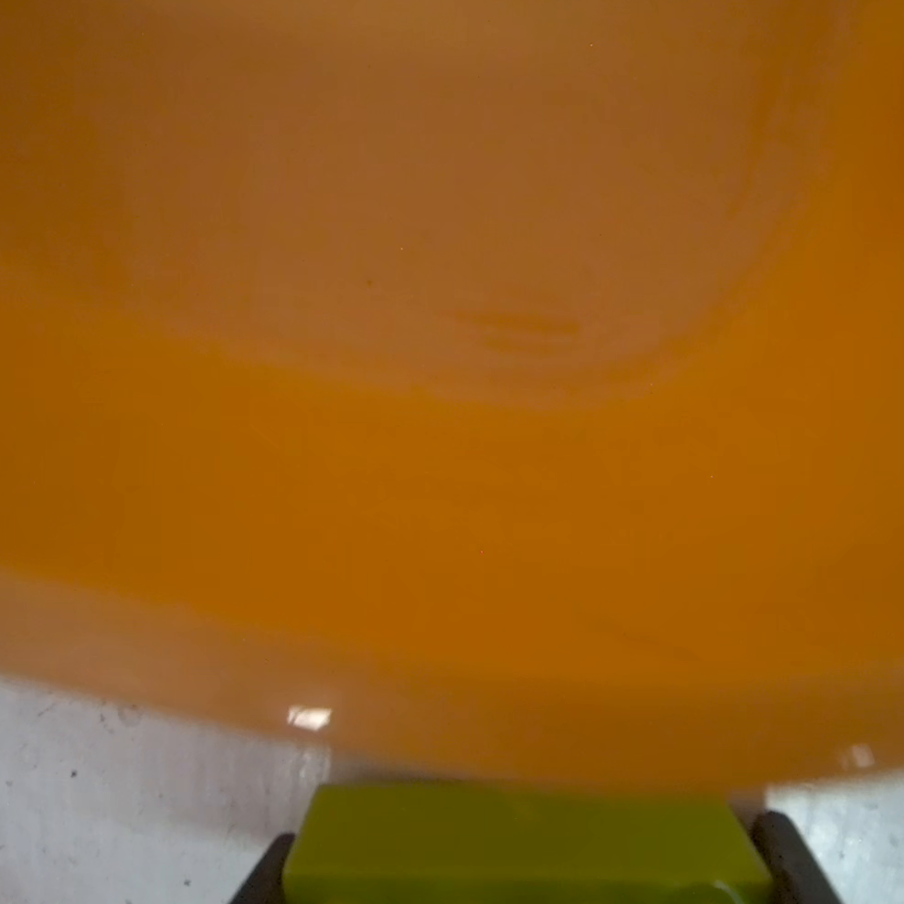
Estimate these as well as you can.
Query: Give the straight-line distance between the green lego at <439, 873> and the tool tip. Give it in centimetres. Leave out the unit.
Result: 2.1
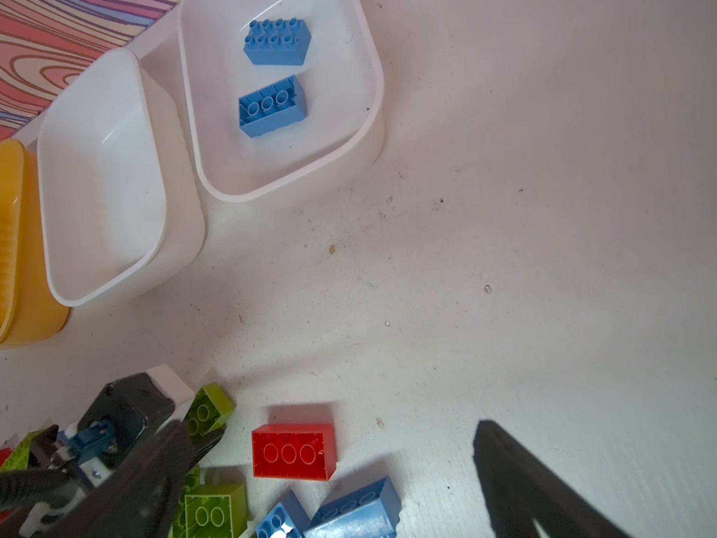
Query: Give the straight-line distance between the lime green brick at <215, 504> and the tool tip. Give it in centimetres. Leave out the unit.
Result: 23.6
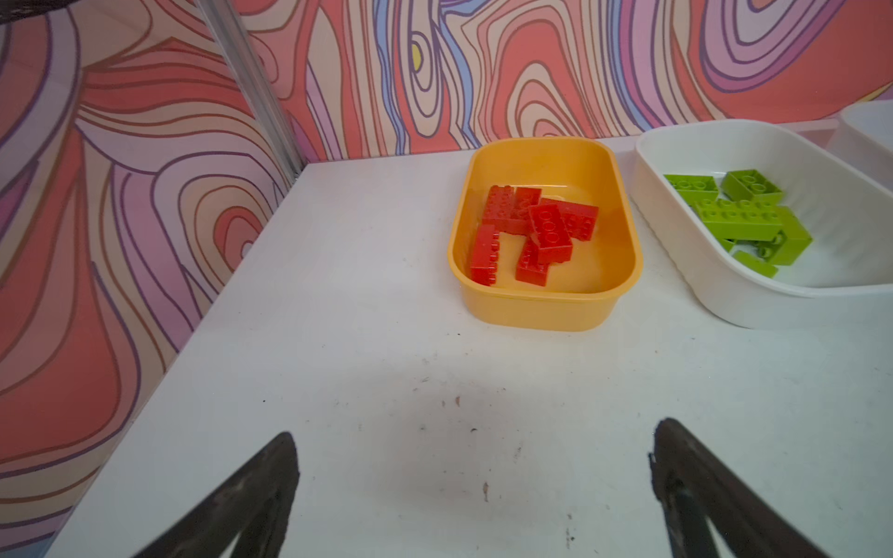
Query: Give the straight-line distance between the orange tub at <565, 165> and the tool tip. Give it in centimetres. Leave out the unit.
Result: 39.7
